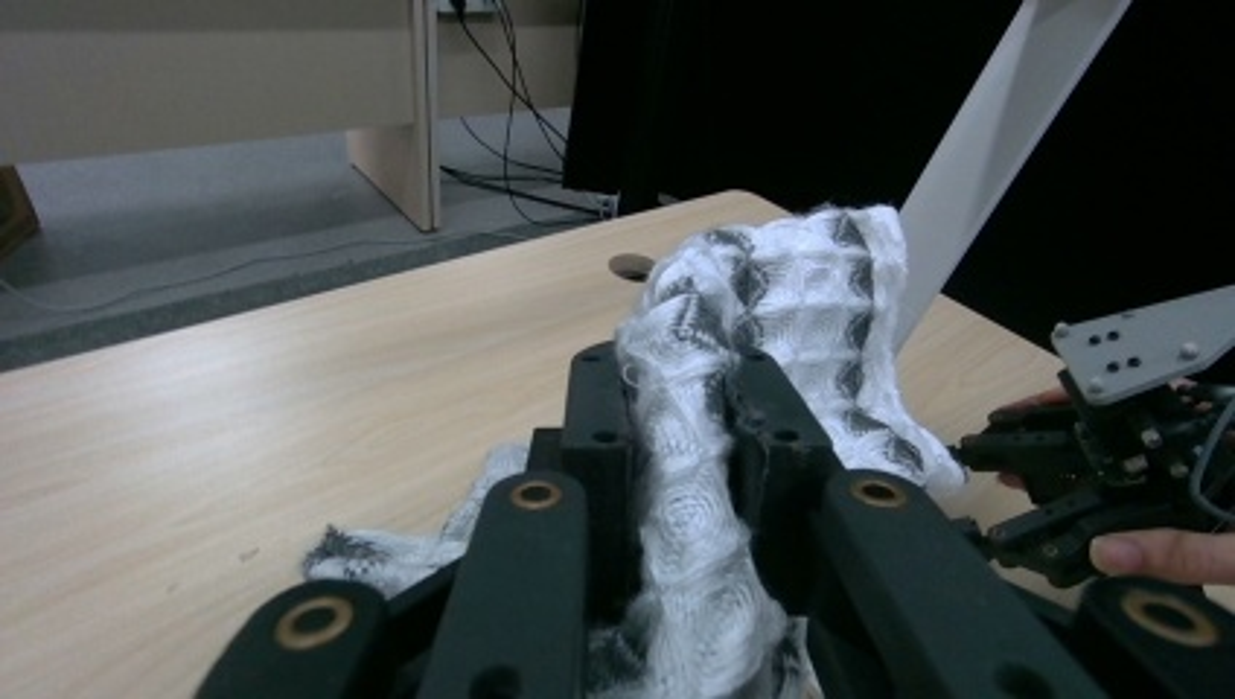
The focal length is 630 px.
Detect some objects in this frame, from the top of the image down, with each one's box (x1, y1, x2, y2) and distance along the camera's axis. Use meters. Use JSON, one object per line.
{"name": "wooden desk", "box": [0, 0, 577, 230], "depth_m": 1.153}
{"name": "wooden desk", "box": [0, 192, 1057, 699], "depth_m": 0.324}

